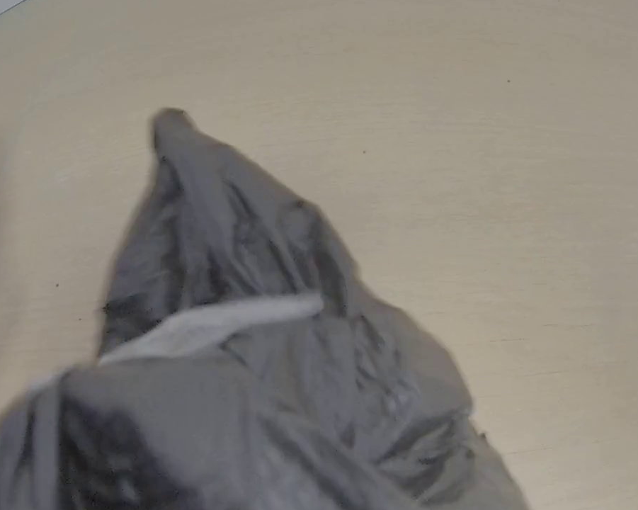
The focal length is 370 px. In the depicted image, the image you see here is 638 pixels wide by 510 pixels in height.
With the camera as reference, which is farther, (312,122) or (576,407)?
(312,122)

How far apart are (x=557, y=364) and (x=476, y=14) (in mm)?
214

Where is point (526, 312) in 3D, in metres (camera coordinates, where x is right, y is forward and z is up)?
(0.072, 0.115, -0.018)

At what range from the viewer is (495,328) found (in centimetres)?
11.4

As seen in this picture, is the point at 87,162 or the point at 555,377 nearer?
the point at 555,377

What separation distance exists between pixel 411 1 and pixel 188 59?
14.3 centimetres

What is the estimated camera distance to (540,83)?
170 mm

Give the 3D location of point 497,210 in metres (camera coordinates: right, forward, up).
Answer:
(0.069, 0.135, 0.019)

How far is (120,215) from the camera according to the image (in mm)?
158

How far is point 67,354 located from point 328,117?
0.15 m

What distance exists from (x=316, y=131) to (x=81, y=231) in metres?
0.12

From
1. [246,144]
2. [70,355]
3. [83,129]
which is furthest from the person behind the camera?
[83,129]

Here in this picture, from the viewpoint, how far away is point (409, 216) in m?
0.14

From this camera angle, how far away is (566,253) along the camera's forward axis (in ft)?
0.41

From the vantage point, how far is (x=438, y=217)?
0.14 m

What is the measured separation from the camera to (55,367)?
0.13 metres

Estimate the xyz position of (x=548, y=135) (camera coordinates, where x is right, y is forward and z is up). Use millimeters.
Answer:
(104, 152, 58)

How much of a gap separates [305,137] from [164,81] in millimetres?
105

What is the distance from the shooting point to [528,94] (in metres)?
0.17

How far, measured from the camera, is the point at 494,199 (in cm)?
13.8

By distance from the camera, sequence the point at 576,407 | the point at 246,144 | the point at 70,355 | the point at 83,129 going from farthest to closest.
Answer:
1. the point at 83,129
2. the point at 246,144
3. the point at 70,355
4. the point at 576,407

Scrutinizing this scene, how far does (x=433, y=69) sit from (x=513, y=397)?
0.16 meters

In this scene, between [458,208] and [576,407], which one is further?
[458,208]
